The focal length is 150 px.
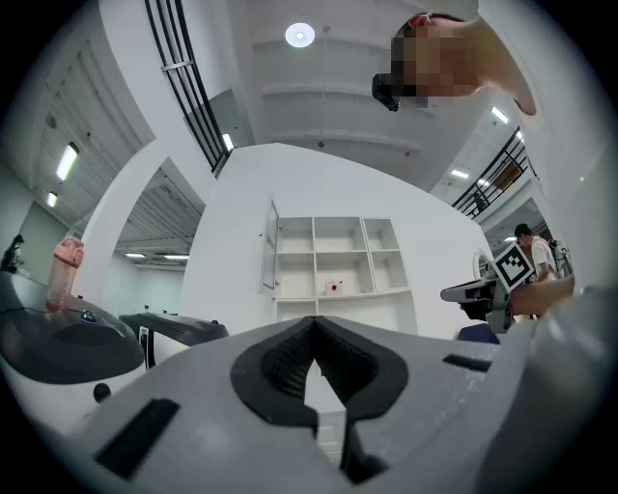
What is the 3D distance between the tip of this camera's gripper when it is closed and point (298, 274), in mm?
1139

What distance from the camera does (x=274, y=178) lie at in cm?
176.4

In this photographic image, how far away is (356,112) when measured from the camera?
11.232 ft

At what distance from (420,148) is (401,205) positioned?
16.745 ft

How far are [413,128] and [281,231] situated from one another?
592.6cm

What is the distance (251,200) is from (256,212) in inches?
8.62

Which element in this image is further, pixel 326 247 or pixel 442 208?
pixel 442 208

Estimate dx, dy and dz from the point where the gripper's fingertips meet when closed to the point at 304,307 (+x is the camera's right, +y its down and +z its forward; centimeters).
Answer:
(-6.3, 44.6, 101.2)

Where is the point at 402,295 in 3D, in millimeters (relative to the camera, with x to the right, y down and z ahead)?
(734, 408, 1038)

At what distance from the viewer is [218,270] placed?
1.238 meters

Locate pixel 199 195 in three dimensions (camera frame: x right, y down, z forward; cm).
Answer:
(-134.5, -60.4, 145.2)

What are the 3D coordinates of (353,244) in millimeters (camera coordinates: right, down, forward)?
(403, -9, 1352)

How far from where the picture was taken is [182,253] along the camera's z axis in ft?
9.930

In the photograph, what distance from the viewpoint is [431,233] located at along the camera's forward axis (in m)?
1.423

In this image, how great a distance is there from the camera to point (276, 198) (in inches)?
63.19

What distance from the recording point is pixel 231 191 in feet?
5.518

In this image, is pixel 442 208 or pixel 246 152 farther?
pixel 246 152

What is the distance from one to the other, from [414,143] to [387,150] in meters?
1.145

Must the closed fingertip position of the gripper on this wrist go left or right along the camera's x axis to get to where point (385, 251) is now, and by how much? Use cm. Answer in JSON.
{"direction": "right", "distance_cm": 57.8}

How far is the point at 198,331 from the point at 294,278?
791 mm

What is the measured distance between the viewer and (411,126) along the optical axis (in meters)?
3.546

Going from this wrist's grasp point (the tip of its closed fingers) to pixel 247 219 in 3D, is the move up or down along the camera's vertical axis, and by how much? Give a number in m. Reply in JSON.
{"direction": "up", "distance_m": 0.334}

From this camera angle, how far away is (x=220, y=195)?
1.664 metres

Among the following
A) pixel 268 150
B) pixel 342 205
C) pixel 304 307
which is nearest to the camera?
pixel 304 307

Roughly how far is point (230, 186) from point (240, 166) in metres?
0.451

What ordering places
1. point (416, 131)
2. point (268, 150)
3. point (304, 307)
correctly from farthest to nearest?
point (416, 131), point (268, 150), point (304, 307)

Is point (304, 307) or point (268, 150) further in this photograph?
point (268, 150)
